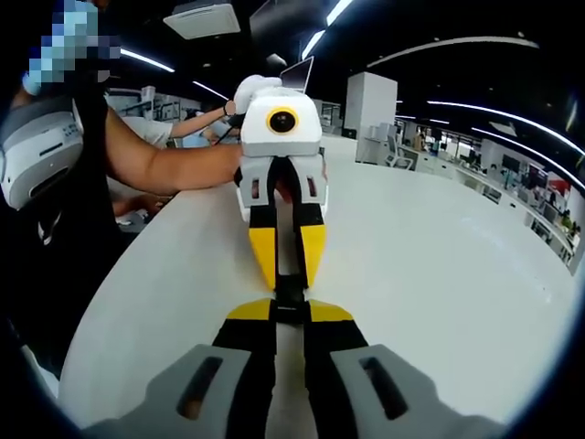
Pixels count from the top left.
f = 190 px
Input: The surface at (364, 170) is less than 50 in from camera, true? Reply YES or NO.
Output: YES.
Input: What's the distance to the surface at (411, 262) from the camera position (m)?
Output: 0.180 m or so.
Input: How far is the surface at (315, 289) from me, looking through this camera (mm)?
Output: That's 150 mm.
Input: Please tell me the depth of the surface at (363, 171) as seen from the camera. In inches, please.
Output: I'd say 21.8 in.
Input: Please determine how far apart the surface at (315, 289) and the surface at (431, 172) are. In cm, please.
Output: Somewhere around 290.7 cm.
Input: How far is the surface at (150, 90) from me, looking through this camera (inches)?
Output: The depth is 127.2 in.
